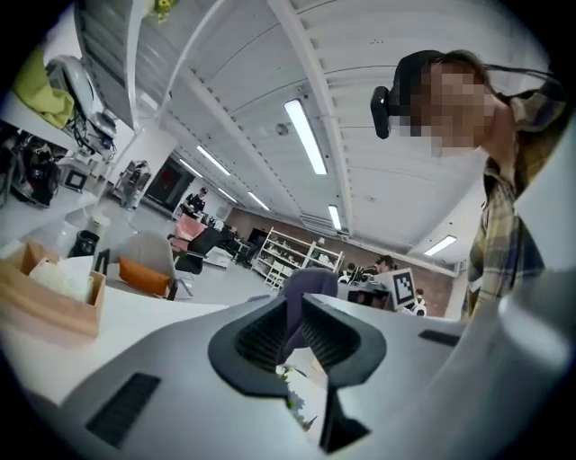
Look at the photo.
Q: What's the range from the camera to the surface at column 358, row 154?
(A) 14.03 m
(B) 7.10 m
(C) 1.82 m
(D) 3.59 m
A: (C)
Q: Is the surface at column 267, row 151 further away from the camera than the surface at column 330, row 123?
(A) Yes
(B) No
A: (A)
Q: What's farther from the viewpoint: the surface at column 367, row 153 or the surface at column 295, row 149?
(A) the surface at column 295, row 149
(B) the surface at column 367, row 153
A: (A)
